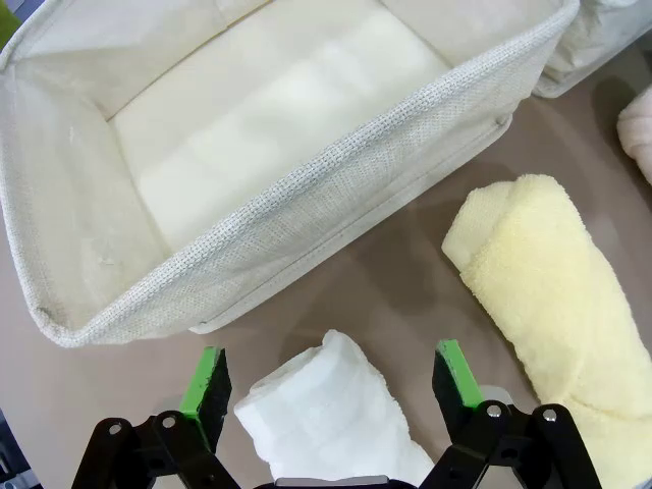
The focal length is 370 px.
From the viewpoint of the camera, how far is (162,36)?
0.227 m

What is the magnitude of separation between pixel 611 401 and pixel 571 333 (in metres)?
0.055

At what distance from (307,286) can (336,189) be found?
0.406 feet

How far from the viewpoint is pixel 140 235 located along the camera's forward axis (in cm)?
23.7

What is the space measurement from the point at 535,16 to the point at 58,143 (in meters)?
0.289

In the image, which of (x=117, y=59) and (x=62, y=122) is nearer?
(x=62, y=122)

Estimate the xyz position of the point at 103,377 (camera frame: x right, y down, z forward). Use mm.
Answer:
(-188, 108, 261)

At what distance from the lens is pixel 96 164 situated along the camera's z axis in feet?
0.734

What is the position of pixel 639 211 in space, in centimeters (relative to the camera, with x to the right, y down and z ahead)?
(25.4, -3.2, 21.9)

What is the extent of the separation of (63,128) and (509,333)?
31.2cm

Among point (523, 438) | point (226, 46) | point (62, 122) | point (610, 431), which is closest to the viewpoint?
point (523, 438)

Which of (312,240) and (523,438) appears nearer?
(523,438)

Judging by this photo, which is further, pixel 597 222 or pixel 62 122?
pixel 597 222

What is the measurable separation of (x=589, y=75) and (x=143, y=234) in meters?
0.383

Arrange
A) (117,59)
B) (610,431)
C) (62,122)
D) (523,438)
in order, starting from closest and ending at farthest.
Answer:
(523,438), (610,431), (62,122), (117,59)

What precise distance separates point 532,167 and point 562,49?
91 millimetres

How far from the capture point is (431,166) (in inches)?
8.29

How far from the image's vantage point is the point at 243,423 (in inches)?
7.28

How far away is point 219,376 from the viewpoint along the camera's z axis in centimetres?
12.6

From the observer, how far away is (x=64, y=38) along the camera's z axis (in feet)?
0.561

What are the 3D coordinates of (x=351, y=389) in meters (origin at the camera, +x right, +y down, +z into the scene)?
(0.014, 0.071, 0.179)

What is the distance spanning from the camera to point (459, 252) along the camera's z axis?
18.8cm

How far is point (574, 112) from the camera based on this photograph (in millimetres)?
234
